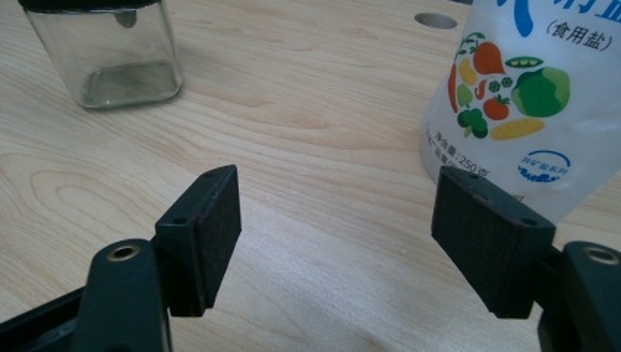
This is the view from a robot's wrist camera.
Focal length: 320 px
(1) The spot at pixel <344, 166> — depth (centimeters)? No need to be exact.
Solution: Looks like 19 centimeters.
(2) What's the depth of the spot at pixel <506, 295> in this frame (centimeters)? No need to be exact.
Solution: I'd say 7 centimeters.
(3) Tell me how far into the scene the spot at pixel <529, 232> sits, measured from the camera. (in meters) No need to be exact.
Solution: About 0.07 meters from the camera.
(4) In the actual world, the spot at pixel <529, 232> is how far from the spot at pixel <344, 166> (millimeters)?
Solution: They're about 133 millimeters apart.
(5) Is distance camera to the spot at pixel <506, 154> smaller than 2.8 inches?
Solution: no
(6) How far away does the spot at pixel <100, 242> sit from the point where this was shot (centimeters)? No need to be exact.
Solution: The spot at pixel <100, 242> sits about 15 centimeters away.
